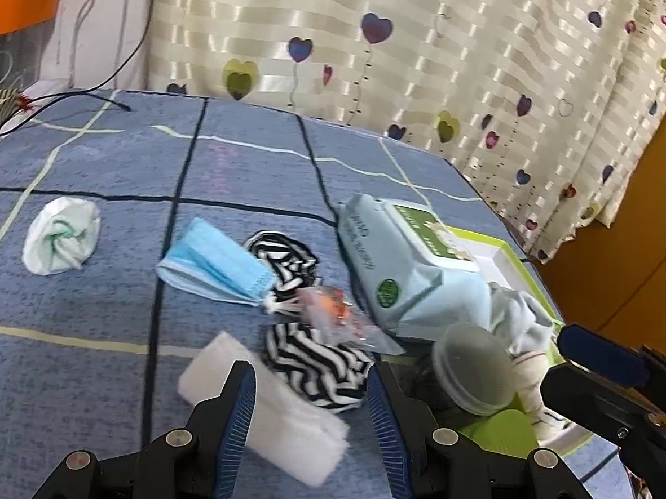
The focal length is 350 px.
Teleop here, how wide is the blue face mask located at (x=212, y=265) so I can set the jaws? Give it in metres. roughly 0.047 m
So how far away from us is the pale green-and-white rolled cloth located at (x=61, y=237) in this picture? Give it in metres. 0.196 m from the camera.
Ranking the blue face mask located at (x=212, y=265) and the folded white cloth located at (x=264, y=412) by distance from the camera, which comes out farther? Looks like the blue face mask.
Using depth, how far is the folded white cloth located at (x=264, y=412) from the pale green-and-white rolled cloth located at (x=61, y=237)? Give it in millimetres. Around 181 mm, point to point.
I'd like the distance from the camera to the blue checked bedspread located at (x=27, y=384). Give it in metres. It's about 0.157 m away.
